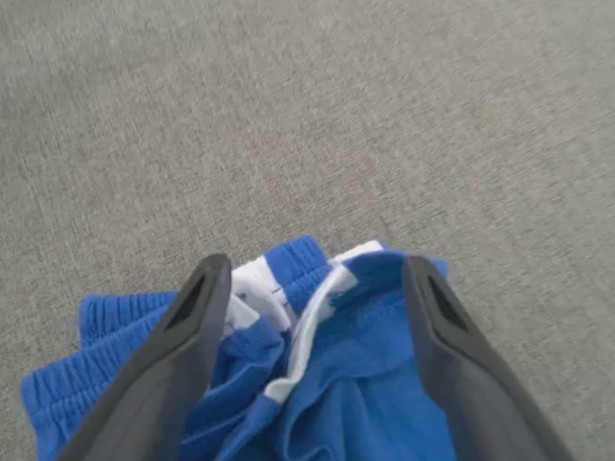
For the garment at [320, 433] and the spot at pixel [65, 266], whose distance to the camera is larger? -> The spot at pixel [65, 266].
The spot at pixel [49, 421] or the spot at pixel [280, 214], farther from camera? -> The spot at pixel [280, 214].
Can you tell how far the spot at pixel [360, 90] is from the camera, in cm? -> 20.1 cm.
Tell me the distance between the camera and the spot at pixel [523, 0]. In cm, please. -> 22.8 cm.
